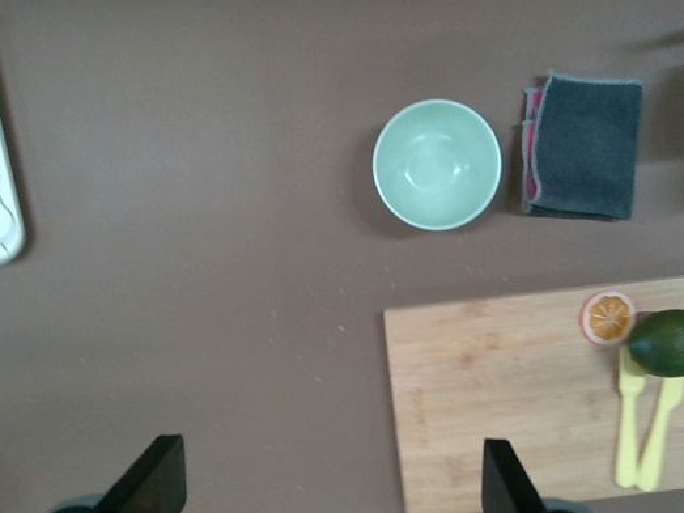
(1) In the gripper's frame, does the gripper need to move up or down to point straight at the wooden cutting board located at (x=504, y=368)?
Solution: Down.
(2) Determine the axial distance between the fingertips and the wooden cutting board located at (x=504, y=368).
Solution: 366 millimetres.
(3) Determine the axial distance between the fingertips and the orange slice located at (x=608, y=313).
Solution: 361 millimetres.
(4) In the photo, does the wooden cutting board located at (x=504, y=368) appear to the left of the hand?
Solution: Nope.
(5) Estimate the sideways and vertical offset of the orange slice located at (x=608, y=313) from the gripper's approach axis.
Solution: Right 262 millimetres and down 32 millimetres.
